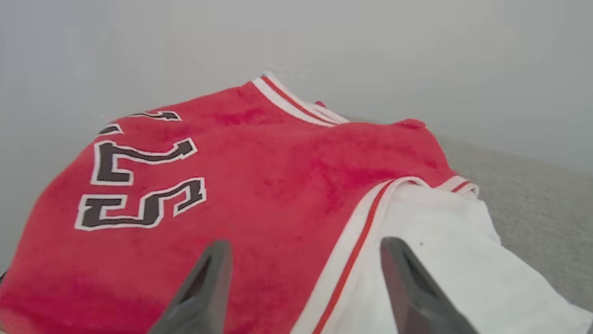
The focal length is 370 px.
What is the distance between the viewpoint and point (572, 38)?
1.089ft

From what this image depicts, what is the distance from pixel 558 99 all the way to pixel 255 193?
331 millimetres

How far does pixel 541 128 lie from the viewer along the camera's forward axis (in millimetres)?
394

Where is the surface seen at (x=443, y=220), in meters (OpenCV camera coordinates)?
(0.081, 0.030, 0.205)

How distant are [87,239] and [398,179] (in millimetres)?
167

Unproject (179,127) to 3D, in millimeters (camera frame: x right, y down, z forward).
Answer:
(-81, -27, 264)

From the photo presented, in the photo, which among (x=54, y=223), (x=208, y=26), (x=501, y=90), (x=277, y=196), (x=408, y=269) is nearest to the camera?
(x=408, y=269)

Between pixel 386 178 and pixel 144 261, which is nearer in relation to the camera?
pixel 144 261

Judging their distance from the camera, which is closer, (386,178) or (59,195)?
(59,195)

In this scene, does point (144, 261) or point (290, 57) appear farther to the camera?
point (290, 57)

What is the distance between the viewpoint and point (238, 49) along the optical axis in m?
0.47

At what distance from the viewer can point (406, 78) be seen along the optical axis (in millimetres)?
412

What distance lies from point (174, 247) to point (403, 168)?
0.14 m

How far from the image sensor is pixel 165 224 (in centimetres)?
20.5

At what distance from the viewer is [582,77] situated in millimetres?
349

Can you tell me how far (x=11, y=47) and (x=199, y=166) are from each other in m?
0.46

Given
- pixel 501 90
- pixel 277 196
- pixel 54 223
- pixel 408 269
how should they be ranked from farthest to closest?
pixel 501 90 > pixel 277 196 > pixel 54 223 > pixel 408 269

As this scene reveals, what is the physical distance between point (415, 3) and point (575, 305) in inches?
11.27

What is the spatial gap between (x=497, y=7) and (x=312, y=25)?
0.18 meters

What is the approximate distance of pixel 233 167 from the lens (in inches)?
9.36

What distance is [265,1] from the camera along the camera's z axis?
0.42 m

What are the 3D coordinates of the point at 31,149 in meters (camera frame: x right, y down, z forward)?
(-0.419, -0.027, 0.599)

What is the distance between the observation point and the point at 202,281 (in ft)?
0.29
